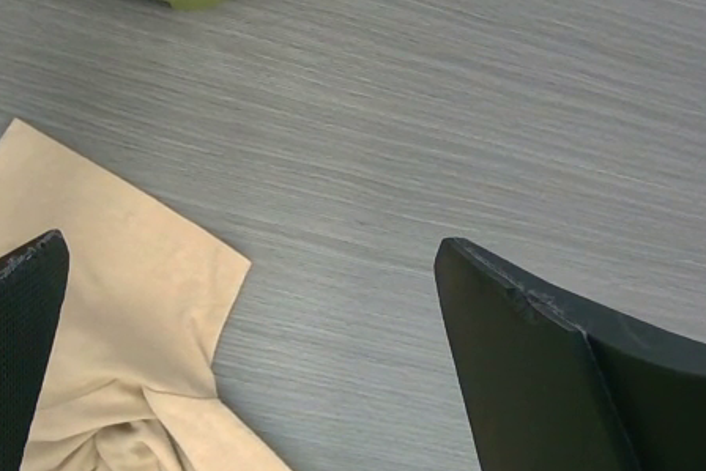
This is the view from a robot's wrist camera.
1. Is the tan cloth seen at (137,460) left or right of the robot hand?
left
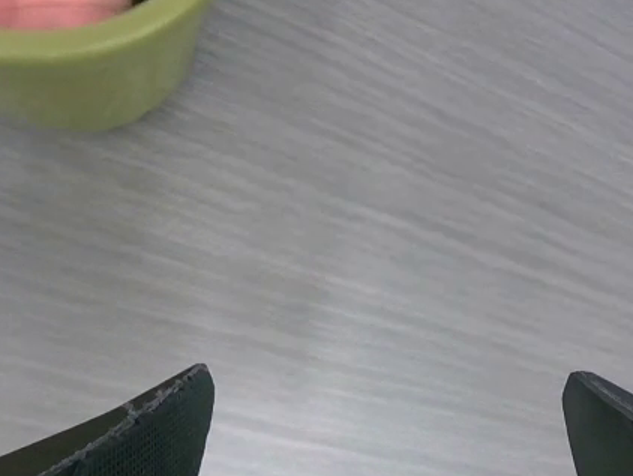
2. Is the olive-green basket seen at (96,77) left or right of the robot hand?
left
